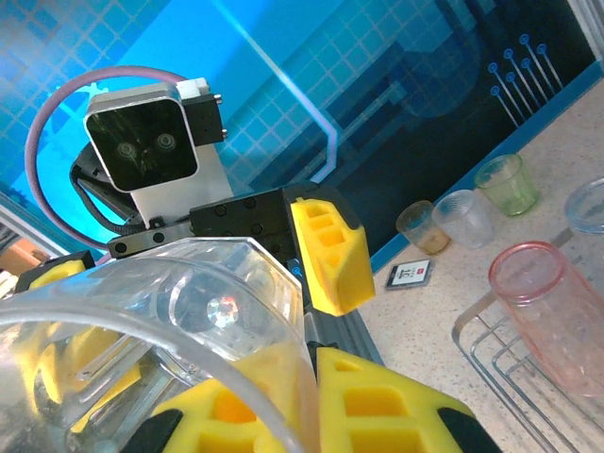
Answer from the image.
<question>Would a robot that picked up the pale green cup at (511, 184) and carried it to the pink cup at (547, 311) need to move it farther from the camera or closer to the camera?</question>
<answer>closer</answer>
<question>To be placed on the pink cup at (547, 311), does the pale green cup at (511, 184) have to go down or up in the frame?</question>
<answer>down</answer>
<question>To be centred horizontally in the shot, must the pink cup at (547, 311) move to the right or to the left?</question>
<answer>left</answer>
